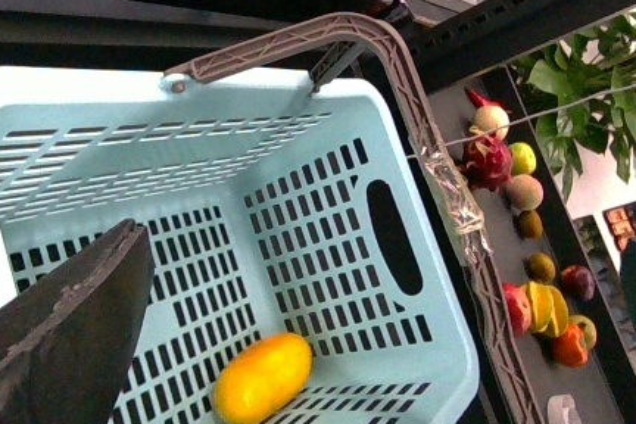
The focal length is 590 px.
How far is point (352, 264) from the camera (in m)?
0.552
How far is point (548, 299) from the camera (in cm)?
117.6
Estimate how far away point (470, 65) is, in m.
0.793
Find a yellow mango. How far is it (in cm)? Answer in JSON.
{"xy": [261, 379], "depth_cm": 48.8}
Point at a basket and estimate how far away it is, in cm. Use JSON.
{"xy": [346, 142], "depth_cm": 54.5}
